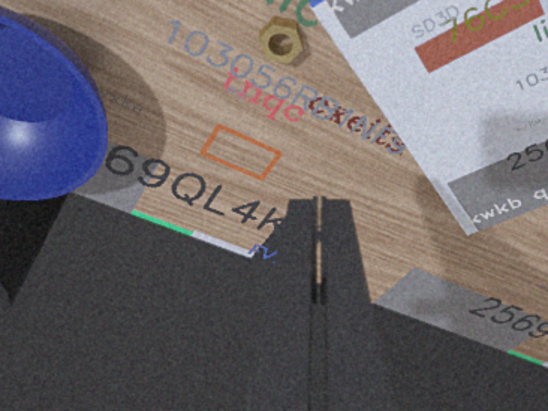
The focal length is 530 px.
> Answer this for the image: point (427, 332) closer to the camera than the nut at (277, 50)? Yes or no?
no
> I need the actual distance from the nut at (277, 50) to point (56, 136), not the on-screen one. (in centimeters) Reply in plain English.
It comes to 11.2 cm.
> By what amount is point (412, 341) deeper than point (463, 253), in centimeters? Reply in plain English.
by 185.4 cm
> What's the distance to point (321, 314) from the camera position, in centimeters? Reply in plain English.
It's 205.1 cm away.
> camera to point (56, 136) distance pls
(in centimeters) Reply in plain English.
Roughly 24.9 cm from the viewpoint.
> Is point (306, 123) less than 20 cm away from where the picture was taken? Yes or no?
no
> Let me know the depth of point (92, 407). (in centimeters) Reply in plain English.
I'd estimate 268.0 cm.
